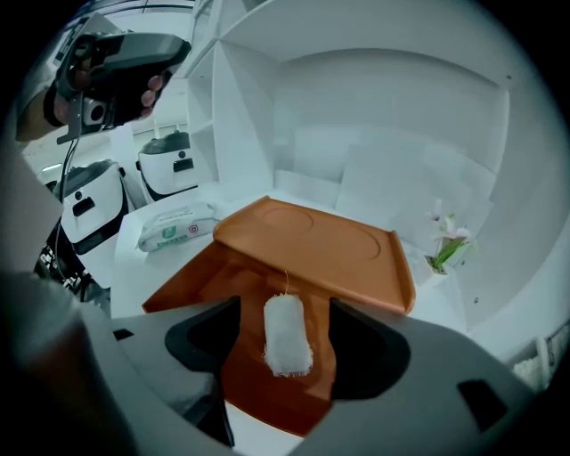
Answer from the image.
<question>Let me know the depth of the spot at pixel (195, 155).</question>
<answer>475 millimetres, roughly.</answer>
<question>Where in the image do you see the roll, and how far from the camera (in mm)?</question>
<answer>(287, 333), 104 millimetres</answer>
<question>Where along the depth axis is the spot at pixel (289, 116), counting from the camera?</question>
<answer>Its depth is about 447 millimetres.</answer>
